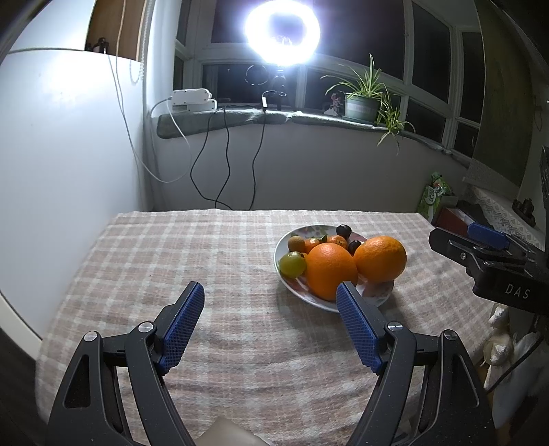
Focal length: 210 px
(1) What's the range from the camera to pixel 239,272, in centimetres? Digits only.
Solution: 30
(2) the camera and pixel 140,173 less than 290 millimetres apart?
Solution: No.
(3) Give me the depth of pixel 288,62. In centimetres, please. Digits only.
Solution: 60
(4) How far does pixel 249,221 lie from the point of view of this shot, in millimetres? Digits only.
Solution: 417
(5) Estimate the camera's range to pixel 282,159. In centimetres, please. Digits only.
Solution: 68
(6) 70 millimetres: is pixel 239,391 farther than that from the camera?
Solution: Yes.
